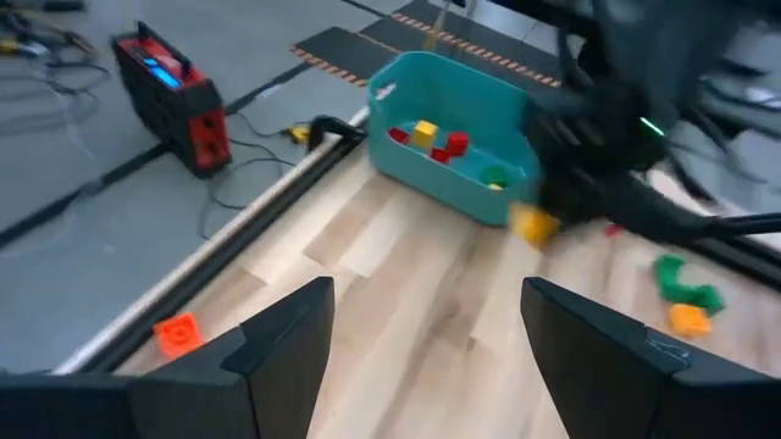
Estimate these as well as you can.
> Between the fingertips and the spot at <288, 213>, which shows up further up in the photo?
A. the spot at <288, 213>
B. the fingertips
A
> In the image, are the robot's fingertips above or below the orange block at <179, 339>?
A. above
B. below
A
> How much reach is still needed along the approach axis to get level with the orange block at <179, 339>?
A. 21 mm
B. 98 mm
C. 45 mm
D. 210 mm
D
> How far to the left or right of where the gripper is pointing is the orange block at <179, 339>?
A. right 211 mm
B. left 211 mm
B
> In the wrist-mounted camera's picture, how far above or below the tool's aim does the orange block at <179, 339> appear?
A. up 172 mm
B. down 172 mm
B
